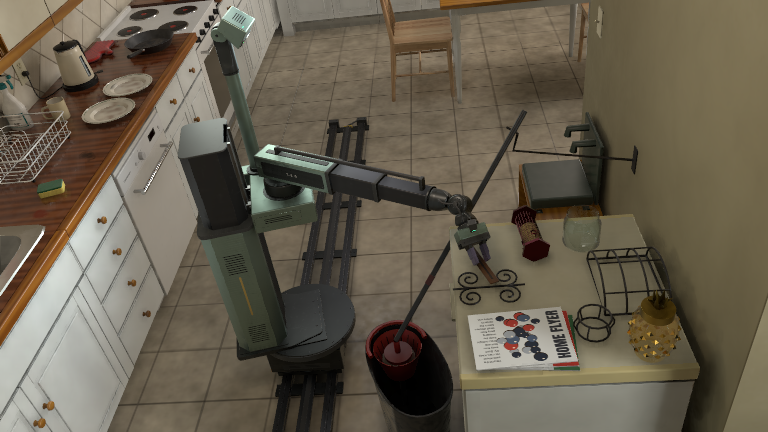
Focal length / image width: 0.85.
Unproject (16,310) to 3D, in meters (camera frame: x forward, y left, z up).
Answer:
(2.126, 1.187, -0.305)

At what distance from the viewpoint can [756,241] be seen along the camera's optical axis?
1464 mm

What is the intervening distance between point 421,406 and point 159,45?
95.77 inches

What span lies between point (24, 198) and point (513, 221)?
75.79 inches

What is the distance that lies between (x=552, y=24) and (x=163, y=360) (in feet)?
14.040

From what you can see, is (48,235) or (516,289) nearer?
(516,289)

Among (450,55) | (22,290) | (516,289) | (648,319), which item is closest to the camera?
(648,319)

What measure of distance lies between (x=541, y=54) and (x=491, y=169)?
325.7cm

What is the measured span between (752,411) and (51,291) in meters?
2.257

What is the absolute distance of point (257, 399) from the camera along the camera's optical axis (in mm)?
2872

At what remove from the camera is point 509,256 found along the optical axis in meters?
2.126

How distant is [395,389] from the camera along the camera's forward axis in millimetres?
2802

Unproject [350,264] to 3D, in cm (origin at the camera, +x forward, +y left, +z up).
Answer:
(349.9, 17.8, -25.8)

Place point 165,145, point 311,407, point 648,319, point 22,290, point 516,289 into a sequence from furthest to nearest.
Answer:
point 165,145, point 311,407, point 22,290, point 516,289, point 648,319

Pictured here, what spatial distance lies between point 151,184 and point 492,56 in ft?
10.237

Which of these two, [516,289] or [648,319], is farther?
[516,289]

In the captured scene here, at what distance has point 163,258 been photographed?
3303 mm

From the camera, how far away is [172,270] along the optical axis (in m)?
3.399

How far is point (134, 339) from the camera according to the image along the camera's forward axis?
2.956m

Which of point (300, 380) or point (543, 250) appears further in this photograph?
point (300, 380)

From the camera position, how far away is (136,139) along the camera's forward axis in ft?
10.193

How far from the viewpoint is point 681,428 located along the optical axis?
6.156 ft

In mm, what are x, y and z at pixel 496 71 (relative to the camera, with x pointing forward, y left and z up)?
(5101, -872, 1120)
